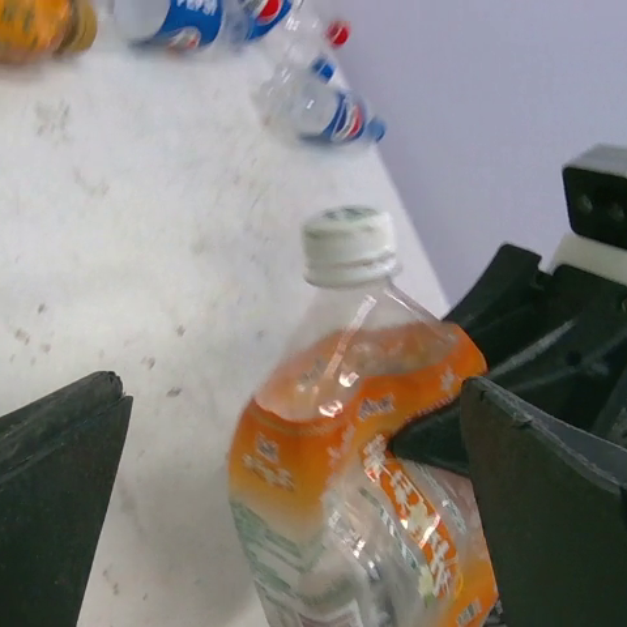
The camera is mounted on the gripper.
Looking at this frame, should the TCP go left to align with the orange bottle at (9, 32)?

yep

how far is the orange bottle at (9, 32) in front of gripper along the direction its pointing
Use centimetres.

23.9 cm

